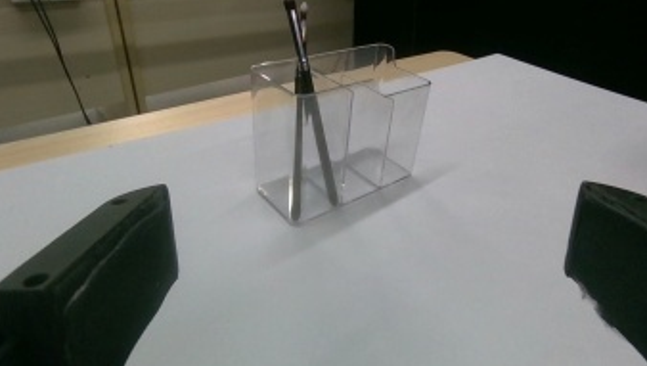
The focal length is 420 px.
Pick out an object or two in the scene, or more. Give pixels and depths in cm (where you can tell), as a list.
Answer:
- holder (345, 123): 27.5 cm
- brushes (299, 87)

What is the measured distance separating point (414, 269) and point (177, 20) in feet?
4.595

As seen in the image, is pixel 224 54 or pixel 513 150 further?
pixel 224 54

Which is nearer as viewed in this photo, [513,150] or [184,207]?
[184,207]

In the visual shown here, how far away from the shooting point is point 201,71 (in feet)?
5.087

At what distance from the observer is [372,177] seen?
0.325 meters

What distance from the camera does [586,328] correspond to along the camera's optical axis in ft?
0.793

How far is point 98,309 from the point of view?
0.061 metres

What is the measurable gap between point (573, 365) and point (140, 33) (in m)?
1.469

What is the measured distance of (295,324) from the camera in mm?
234

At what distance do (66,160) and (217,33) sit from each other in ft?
4.244

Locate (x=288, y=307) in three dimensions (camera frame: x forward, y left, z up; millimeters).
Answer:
(243, 20, -72)

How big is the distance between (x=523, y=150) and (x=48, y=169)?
43.2 cm

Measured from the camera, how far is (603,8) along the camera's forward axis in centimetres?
94.2

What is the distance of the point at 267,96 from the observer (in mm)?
268

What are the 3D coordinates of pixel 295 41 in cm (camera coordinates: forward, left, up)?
(29.2, 2.0, 10.1)

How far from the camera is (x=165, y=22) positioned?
1.383 metres

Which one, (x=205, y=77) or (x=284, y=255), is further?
(x=205, y=77)
